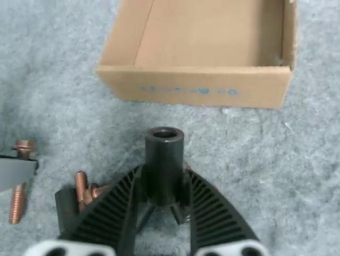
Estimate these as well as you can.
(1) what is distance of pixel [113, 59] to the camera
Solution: 22.0 centimeters
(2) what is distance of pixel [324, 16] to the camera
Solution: 22.2 centimeters
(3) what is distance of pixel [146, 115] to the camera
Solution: 23.0 centimeters
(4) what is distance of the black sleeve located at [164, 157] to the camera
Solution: 11.7 centimeters
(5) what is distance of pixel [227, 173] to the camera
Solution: 18.8 centimeters
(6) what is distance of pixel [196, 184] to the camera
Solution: 11.7 centimeters
